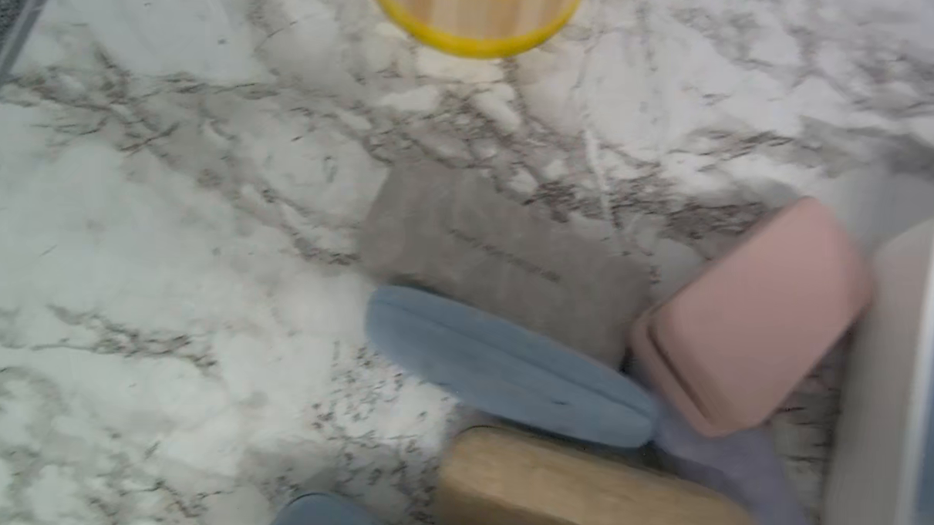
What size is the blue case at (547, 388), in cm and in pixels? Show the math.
Real span ≈ 15.1 cm
Opposite edges: (367, 311), (651, 433)
Span in pixels = √((651 − 367)² + (433 − 311)²) = 309 px
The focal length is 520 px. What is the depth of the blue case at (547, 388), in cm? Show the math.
Distance from the camera = focal length × real span ÷ span in pixels = 520 × 15.1 ÷ 309 = 25.4 cm
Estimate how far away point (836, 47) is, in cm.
36.3
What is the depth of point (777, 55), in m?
0.358
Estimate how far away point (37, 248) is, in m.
0.298
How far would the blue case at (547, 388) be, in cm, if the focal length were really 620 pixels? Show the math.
Distance from the camera = focal length × real span ÷ span in pixels = 620 × 15.1 ÷ 309 = 30.3 cm
